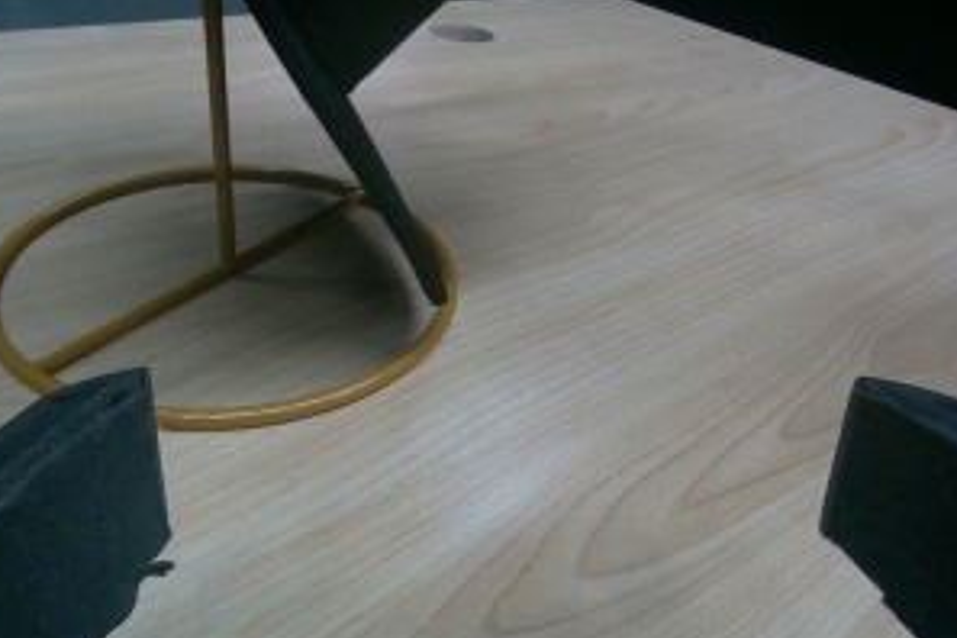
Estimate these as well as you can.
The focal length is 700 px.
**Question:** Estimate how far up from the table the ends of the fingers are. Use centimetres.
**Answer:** 6.2 cm

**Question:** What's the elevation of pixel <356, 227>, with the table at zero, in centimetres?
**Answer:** 0.0 cm

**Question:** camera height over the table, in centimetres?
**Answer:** 13.9 cm

